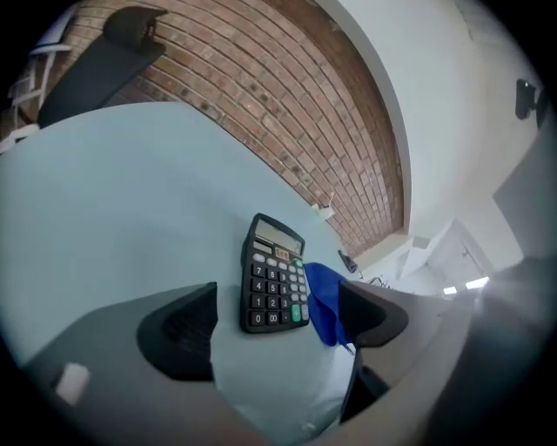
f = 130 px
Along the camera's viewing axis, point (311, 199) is 79.7 cm out.
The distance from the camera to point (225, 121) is 44.4 cm.
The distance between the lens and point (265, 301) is 14.4 cm.
